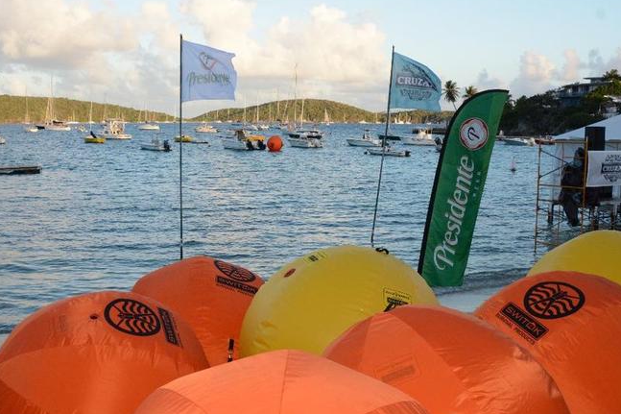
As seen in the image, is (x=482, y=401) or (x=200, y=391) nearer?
(x=200, y=391)

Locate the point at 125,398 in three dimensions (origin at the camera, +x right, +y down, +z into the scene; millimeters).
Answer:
(-1316, 1357, 4791)

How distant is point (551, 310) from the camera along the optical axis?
5.31m

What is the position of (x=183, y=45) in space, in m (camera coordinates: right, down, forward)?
(-2.36, -2.98, 12.90)

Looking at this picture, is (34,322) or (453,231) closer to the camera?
(34,322)

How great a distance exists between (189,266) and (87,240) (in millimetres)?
19103

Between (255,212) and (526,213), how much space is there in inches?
529

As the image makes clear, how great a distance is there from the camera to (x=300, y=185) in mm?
50786

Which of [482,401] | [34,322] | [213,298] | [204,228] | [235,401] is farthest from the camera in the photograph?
[204,228]

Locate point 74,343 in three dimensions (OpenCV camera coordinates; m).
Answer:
(-1.73, 1.00, 4.93)

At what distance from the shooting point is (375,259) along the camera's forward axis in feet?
20.7

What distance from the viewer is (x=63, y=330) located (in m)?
5.04

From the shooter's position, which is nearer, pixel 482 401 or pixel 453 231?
pixel 482 401

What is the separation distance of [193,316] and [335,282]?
1702 mm

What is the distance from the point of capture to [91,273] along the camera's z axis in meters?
19.1

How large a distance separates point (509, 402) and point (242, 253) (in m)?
19.4

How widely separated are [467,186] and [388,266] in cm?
523

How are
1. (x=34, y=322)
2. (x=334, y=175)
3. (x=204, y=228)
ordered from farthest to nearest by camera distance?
(x=334, y=175), (x=204, y=228), (x=34, y=322)

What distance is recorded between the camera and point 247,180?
55.3 m

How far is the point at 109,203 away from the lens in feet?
124

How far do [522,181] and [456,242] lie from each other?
2060 inches

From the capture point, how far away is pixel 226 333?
6878mm

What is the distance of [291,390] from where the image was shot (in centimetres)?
302
